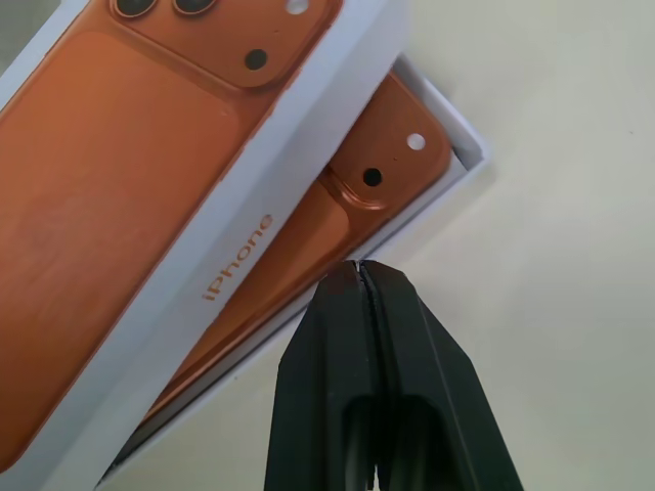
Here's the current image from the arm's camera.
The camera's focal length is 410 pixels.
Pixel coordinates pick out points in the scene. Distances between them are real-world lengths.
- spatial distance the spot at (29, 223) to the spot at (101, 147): 2.2 centimetres.
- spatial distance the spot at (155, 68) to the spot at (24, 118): 3.3 centimetres.
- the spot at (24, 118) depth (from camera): 9.1 centimetres.
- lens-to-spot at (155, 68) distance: 8.9 centimetres.
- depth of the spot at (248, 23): 8.8 centimetres.
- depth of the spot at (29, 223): 8.4 centimetres.
